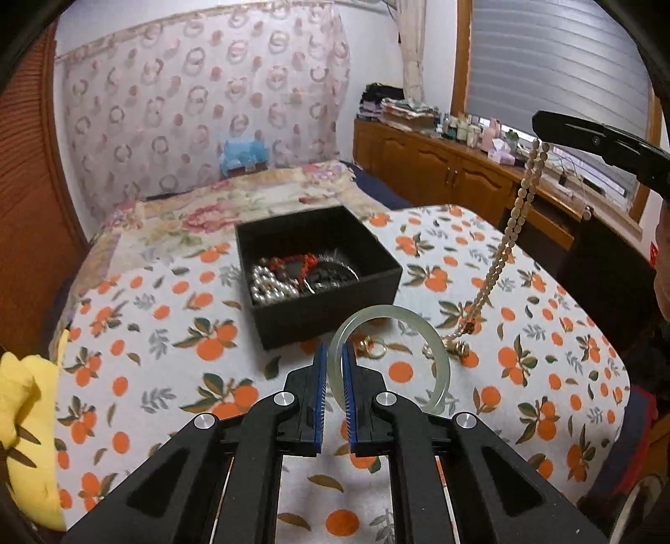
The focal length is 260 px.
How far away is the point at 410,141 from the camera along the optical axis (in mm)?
1503

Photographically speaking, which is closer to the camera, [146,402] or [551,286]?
[146,402]

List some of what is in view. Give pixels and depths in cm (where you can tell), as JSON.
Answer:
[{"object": "wooden cabinet", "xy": [440, 175], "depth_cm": 138.9}, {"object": "yellow plush toy", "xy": [24, 417]}, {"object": "long beaded necklace", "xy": [501, 251]}, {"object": "orange-print cloth", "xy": [168, 356], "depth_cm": 19.7}, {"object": "pale green jade bangle", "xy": [440, 356]}, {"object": "black jewelry box", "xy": [327, 304], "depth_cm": 20.2}]

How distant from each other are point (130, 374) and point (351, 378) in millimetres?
222

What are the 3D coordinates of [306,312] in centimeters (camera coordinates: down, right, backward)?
(2.1, -2.2, -19.8)

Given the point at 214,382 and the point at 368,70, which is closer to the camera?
the point at 214,382

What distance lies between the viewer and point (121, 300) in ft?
0.784

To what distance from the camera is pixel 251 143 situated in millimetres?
1704

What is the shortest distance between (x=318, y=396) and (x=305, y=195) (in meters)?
1.132

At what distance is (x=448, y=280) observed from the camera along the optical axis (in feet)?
0.946

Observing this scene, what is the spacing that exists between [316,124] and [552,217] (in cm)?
180.2

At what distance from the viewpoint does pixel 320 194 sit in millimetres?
1124

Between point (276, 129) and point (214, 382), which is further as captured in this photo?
point (276, 129)

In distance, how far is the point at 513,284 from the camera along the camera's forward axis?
0.953 feet

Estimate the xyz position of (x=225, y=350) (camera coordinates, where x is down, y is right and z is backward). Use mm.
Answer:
(58, -97, -209)

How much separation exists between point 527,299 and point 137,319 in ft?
1.555

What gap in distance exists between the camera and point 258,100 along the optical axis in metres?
1.526

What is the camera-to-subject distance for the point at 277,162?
1.902 meters
